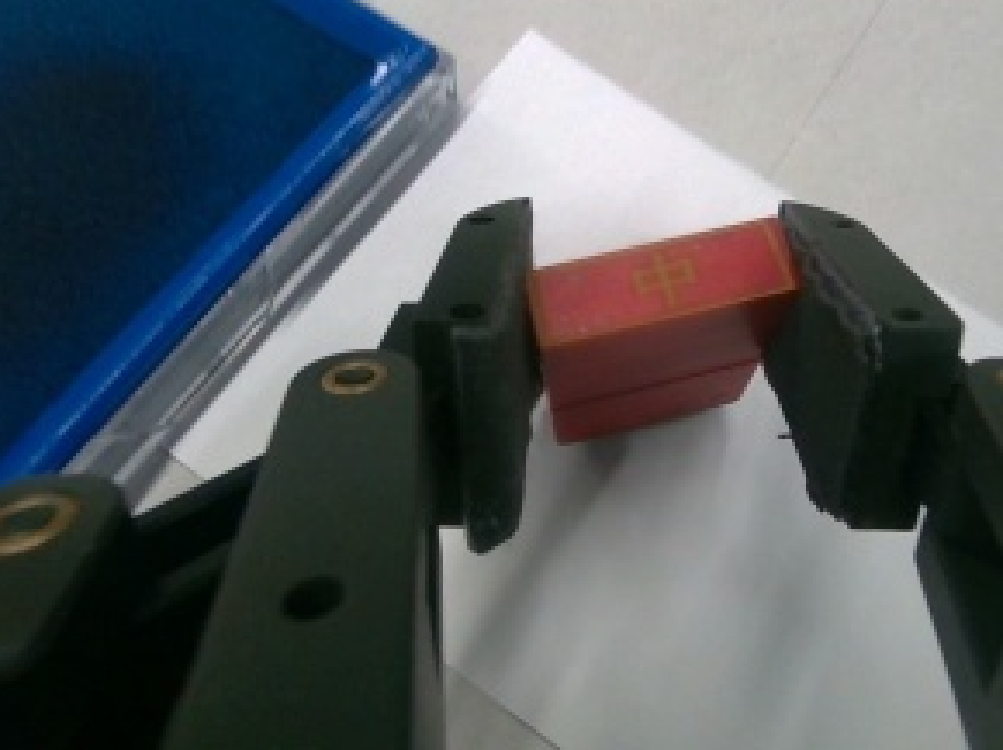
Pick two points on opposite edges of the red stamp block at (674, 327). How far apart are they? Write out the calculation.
Physical span ≈ 2.9 cm
Opposite edges: (542, 358), (788, 302)
Span in pixels = √((788 − 542)² + (358 − 302)²) = 252 px
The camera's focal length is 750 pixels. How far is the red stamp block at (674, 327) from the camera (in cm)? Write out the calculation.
Depth = focal length × physical span / span in pixels = 750 × 2.9 / 252 = 8.6 cm
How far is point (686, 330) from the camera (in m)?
0.086
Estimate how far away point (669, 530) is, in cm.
12.6
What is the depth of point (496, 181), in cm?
14.6
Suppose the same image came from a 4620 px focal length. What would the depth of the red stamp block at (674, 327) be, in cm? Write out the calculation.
Depth = focal length × physical span / span in pixels = 4620 × 2.9 / 252 = 53.2 cm
